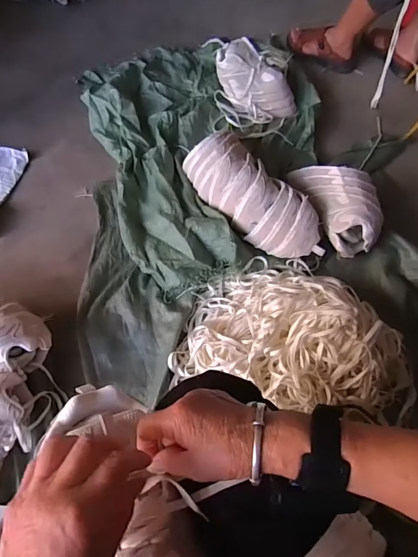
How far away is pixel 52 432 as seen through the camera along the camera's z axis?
15.18 inches

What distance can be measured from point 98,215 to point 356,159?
77.4cm

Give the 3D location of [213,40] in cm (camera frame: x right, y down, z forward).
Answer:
(1.9, -89.7, 144.4)

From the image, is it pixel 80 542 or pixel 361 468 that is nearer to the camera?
pixel 80 542

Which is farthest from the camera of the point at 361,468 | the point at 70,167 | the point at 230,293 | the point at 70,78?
the point at 70,78

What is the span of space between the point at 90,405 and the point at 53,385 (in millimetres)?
466

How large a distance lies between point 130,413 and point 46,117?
1.214 m

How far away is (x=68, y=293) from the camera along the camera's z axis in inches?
36.91

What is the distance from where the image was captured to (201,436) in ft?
1.006

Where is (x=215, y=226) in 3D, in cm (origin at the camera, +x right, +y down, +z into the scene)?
(1.5, -12.4, 92.6)

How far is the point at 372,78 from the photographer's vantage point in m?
1.468

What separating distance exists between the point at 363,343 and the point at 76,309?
2.081 ft

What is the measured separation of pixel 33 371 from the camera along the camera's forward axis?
80.4 cm

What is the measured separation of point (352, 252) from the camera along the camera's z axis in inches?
37.93

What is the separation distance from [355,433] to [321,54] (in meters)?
1.483

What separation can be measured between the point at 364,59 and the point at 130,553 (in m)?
1.769

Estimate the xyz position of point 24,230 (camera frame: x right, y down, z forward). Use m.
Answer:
(-0.518, -0.136, 1.081)

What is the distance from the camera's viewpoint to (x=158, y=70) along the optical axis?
1388 millimetres

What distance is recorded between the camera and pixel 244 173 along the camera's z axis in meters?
0.926

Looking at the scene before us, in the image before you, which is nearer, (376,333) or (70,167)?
(376,333)

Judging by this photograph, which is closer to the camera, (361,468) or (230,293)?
(361,468)

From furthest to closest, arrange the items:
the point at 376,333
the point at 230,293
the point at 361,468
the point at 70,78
the point at 70,78, the point at 230,293, the point at 376,333, the point at 361,468

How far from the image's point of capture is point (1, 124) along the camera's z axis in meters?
1.285
